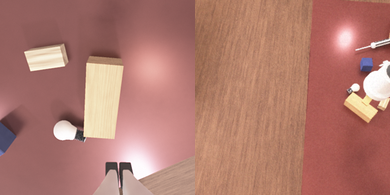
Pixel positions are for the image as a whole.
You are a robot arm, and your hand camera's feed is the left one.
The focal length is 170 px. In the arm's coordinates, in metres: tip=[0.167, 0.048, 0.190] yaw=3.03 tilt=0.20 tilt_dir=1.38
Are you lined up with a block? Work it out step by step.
Block: at (102, 96)
Going straight down, the gripper lands at: (113, 102)
Error right in the image: about -0.014 m
Error up in the image: about 0.007 m
Image right, in the arm's axes = (cos(yaw), sin(yaw)) = (cos(3.03), sin(3.03)) = (-0.994, 0.111)
Image up, in the arm's axes = (-sin(yaw), cos(yaw)) = (-0.111, -0.994)
Move = error right * image right + error up * image up = -0.014 * (-0.994, 0.111) + 0.007 * (-0.111, -0.994) = (0.013, -0.009) m
Target = tip + move = (0.167, 0.048) + (0.013, -0.009) = (0.180, 0.039) m
Length of the move = sqrt(0.013^2 + (-0.009)^2) = 0.016 m
Lined up (within 0.02 m)? 0.016 < 0.02, so yes
